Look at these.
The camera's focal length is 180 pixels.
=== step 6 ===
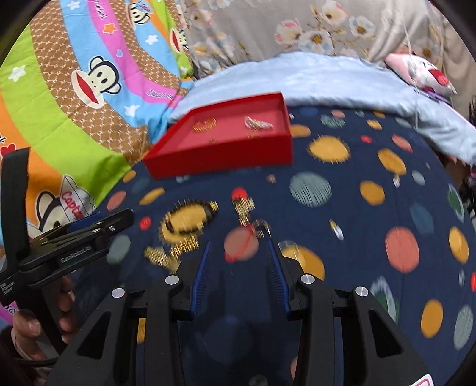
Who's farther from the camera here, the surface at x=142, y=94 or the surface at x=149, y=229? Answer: It would be the surface at x=142, y=94.
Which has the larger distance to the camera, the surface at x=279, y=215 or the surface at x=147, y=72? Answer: The surface at x=147, y=72, by depth.
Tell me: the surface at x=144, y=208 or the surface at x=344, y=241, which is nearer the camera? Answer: The surface at x=344, y=241, I think.
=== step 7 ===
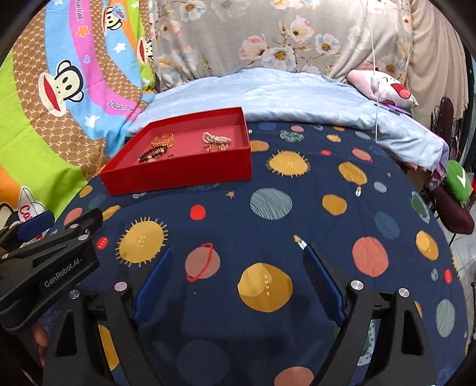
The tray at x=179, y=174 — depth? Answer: Estimated at 0.24 meters.
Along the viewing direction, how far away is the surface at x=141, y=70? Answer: 0.72 meters.
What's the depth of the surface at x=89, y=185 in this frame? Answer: The depth is 0.31 meters.
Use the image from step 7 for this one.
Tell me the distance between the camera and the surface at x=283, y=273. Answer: Close to 0.15 meters.
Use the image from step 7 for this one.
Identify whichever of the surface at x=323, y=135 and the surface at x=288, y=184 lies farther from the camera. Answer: The surface at x=323, y=135 is deeper.
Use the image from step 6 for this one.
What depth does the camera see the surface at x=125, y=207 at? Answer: It's 0.28 meters away.
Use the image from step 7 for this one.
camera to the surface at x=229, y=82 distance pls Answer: Roughly 0.88 meters from the viewpoint.
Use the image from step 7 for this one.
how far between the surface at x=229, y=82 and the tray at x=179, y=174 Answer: Around 0.90 meters, point to point.
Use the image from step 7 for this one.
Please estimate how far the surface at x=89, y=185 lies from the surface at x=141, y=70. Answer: Roughly 0.82 meters in a straight line.
